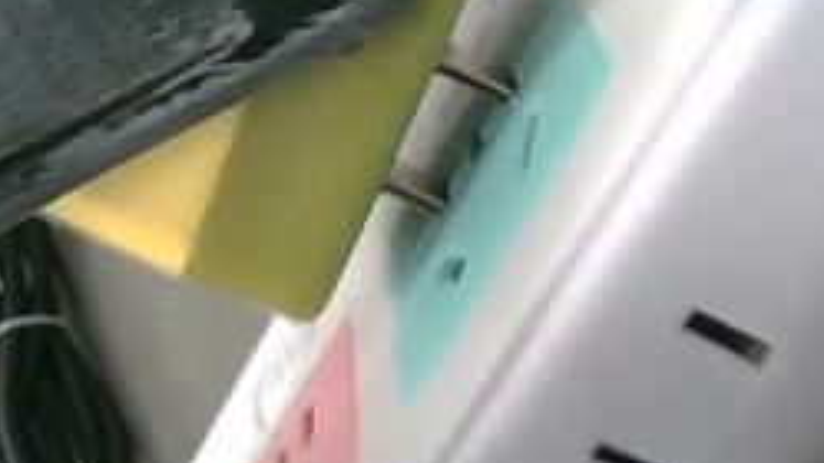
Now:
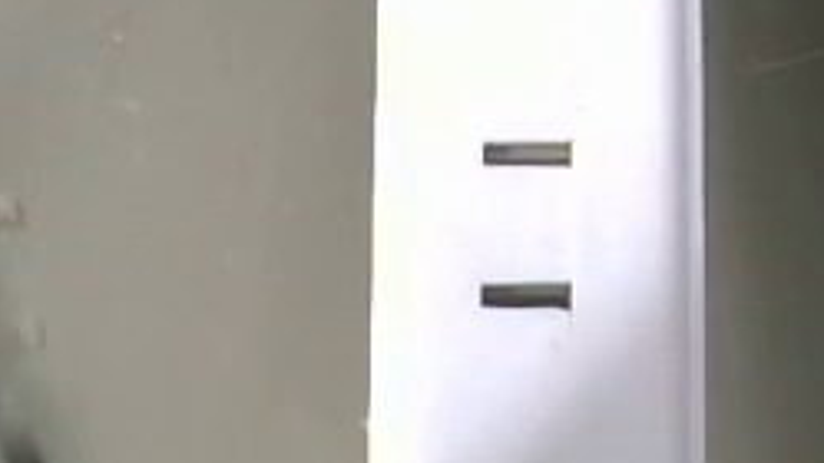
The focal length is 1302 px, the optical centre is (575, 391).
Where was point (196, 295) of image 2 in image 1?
hidden
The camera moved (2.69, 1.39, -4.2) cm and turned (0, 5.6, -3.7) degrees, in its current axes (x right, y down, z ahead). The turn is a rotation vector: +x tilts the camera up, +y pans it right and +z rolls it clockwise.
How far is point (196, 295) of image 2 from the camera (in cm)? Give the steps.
In image 1: hidden, so can't triangulate
Estimated depth ≈ 32.3 cm
